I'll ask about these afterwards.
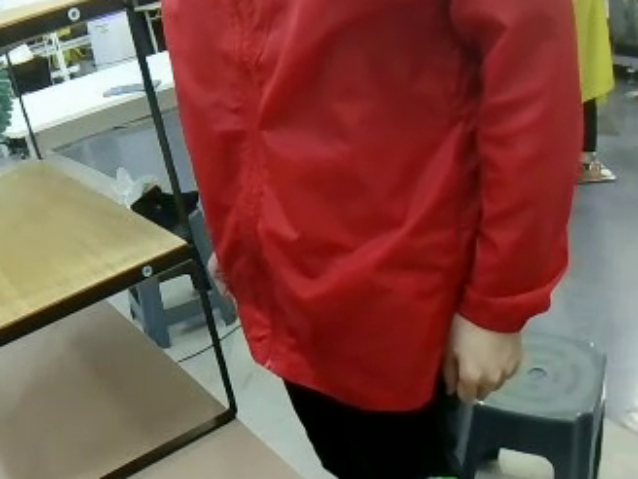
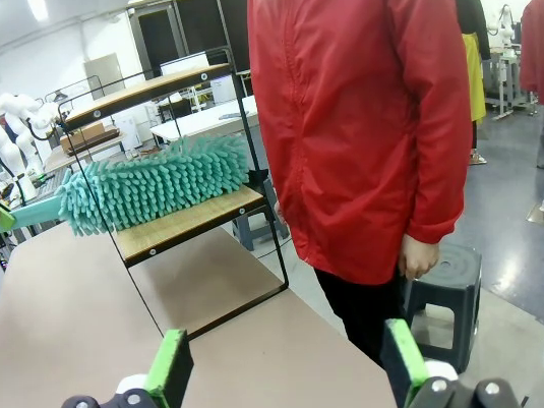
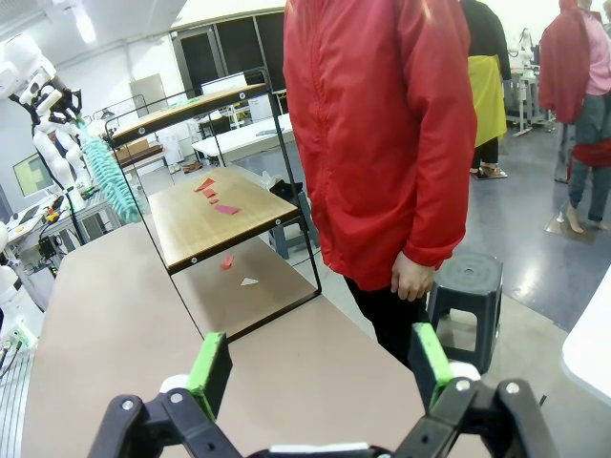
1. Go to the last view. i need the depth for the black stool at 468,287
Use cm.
106.6
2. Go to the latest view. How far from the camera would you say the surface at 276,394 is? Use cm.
40.7
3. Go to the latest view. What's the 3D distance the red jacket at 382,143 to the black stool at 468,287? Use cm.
77.1
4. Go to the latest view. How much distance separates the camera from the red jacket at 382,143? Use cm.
51.2
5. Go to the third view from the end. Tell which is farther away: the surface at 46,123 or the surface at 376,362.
surface at 46,123
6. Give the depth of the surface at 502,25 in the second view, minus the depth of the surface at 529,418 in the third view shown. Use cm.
327.6
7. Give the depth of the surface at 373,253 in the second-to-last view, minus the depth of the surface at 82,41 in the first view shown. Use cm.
-510.0
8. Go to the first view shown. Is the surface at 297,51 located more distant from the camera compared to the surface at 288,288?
no
